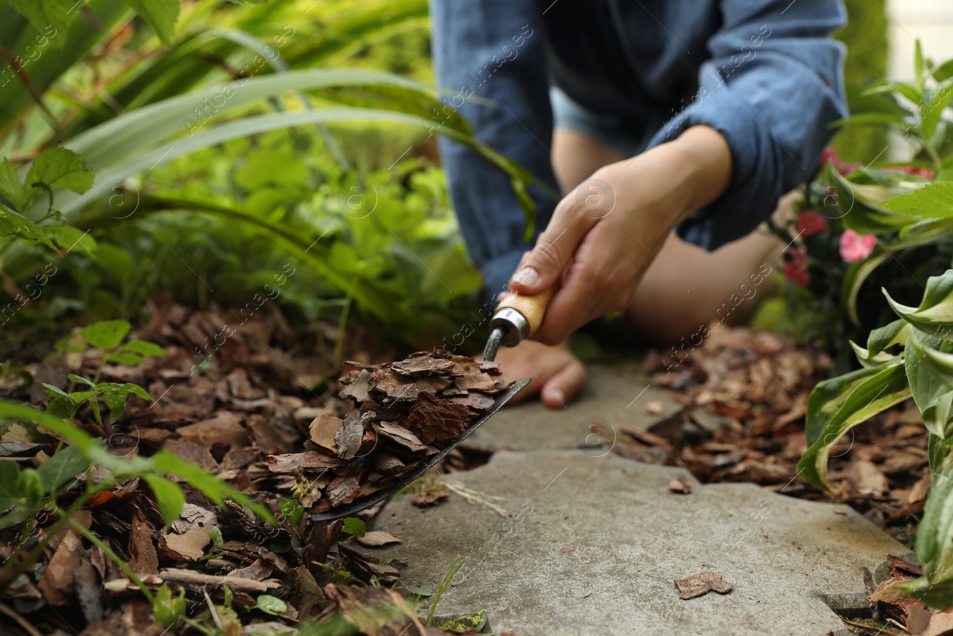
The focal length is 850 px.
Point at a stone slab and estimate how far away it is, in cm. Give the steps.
Position in the image: (574, 419)
Edges: (467, 441), (669, 392)
Size in pixels = sqrt((669 - 467)^2 + (441 - 392)^2) = 208 px
Real size ≈ 18.8 cm
Depth = focal length * real size / size in pixels = 850 * 18.8 / 208 = 76.8 cm
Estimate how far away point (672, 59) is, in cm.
87.5
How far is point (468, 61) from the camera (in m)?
0.851
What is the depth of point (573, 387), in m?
0.813
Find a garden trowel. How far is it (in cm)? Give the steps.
Position in the image: (503, 333)
Edges: (328, 520), (555, 287)
Size in pixels = sqrt((555 - 328)^2 + (520 - 287)^2) = 325 px
Real size ≈ 21.5 cm
Depth = focal length * real size / size in pixels = 850 * 21.5 / 325 = 56.2 cm
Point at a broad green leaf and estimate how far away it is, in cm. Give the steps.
Position in the image: (851, 416)
Edges: (800, 474), (908, 340)
Size in pixels = sqrt((908 - 800)^2 + (474 - 340)^2) = 172 px
Real size ≈ 10.4 cm
Depth = focal length * real size / size in pixels = 850 * 10.4 / 172 = 51.4 cm
